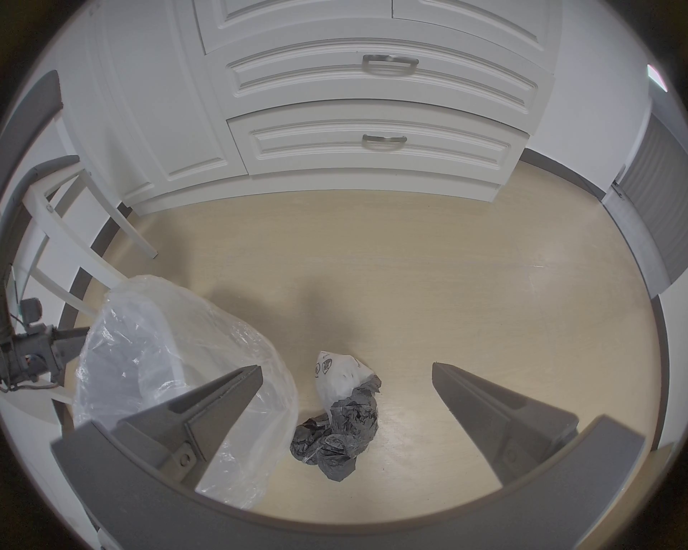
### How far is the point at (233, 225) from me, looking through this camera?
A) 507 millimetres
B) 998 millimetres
A

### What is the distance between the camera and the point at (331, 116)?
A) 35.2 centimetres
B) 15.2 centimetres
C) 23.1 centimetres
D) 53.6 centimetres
A

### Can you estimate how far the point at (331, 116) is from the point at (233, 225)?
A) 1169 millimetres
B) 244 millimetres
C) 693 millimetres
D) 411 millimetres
D

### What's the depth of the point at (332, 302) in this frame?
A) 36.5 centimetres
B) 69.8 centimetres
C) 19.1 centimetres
A

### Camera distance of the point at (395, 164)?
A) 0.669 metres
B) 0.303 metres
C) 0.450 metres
C

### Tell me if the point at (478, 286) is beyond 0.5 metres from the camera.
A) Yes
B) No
B

